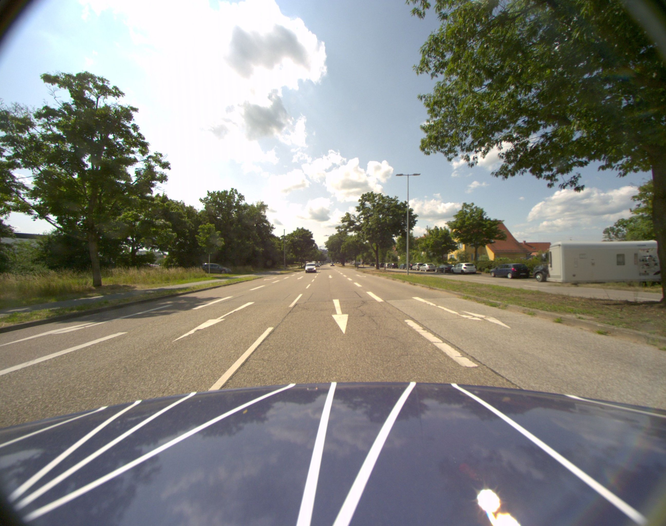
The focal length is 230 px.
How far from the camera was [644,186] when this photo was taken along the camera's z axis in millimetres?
14458

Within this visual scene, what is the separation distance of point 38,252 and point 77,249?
3.80m

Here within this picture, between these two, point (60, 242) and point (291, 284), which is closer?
point (291, 284)

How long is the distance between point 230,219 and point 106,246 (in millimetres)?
17662

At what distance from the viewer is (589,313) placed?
625cm

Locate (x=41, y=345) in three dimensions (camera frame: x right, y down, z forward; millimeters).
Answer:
(-6753, 1851, 5398)

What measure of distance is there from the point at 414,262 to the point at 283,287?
4423 centimetres

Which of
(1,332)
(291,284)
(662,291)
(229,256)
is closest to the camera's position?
(662,291)

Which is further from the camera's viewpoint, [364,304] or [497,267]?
[497,267]

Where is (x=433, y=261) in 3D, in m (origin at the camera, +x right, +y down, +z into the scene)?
(19.70, -0.86, 46.66)

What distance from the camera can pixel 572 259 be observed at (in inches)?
659

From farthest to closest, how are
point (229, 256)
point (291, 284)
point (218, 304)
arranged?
point (229, 256), point (291, 284), point (218, 304)

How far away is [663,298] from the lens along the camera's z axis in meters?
5.82

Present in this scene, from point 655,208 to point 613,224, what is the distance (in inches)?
614

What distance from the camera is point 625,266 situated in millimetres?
13769

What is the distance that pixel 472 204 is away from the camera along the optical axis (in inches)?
1329

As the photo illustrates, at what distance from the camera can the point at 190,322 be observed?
23.7 ft

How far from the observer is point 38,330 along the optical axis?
6.78 metres

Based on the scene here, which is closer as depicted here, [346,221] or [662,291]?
[662,291]

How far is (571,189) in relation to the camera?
7.93 meters

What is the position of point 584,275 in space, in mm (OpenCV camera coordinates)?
(17565, 711, 16420)

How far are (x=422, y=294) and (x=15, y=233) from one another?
97.1ft

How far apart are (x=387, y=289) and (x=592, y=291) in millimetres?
11528
